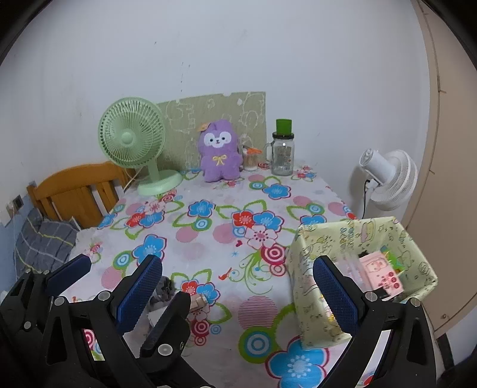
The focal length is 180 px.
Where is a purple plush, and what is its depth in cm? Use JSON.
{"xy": [221, 161], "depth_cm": 57.0}
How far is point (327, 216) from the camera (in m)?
0.407
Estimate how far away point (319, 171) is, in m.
0.756
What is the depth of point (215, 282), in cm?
28.8
